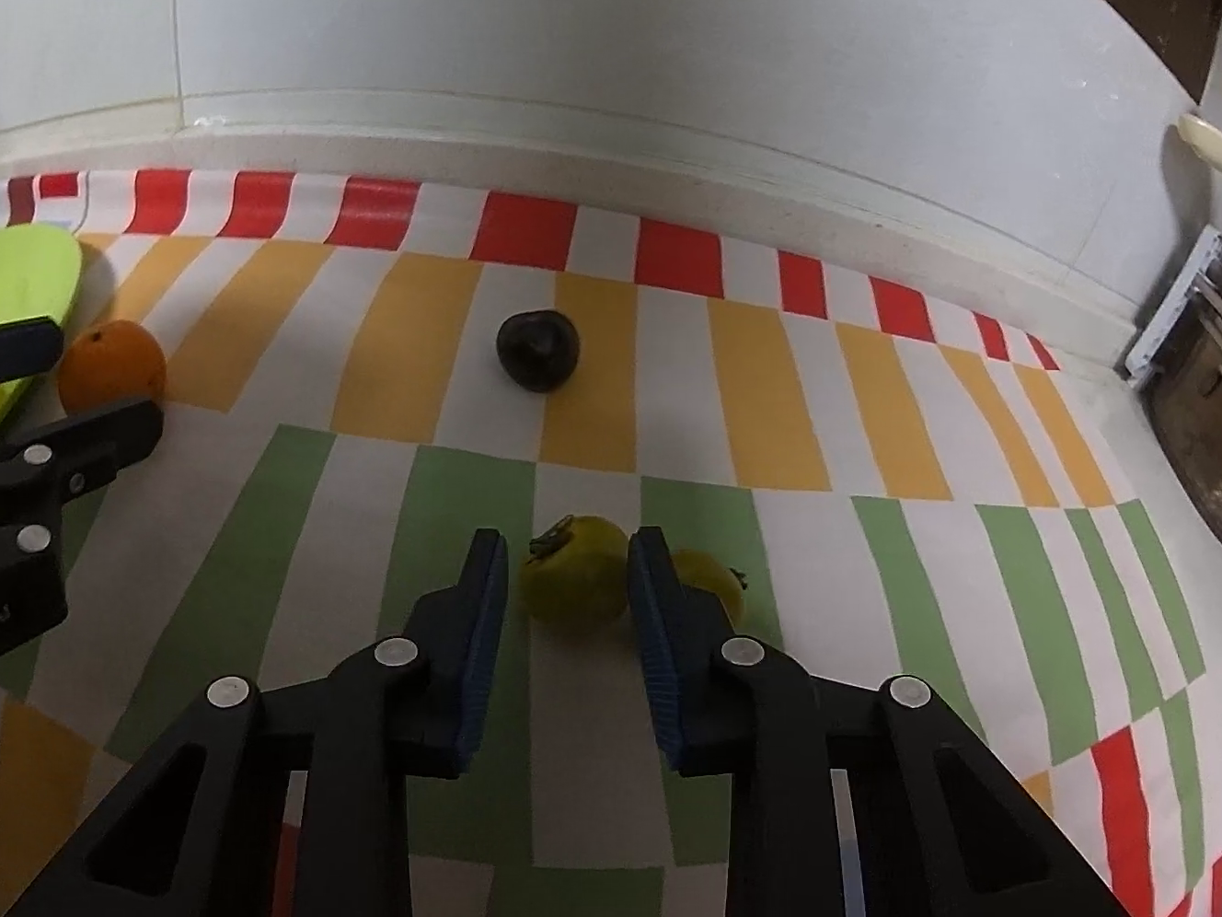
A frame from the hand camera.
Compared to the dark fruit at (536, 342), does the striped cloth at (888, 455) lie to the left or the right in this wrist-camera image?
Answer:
right
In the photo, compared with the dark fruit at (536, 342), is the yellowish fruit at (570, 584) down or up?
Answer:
down
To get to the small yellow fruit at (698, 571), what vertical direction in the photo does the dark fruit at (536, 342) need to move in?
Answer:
down
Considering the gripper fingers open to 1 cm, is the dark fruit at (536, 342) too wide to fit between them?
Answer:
yes
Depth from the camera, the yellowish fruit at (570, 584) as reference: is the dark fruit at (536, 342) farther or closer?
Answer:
farther
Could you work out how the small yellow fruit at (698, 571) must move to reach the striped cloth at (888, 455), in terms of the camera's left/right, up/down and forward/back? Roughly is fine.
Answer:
right 10 cm, up 2 cm, forward 7 cm
